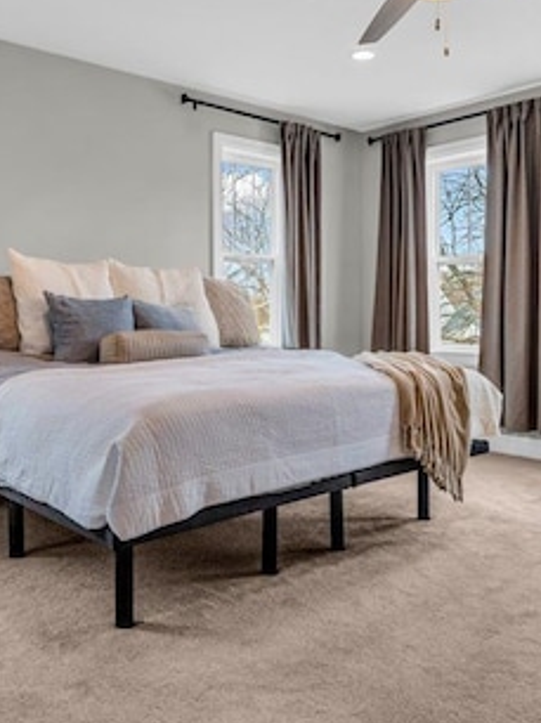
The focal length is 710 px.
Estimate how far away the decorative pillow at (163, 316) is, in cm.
380.9
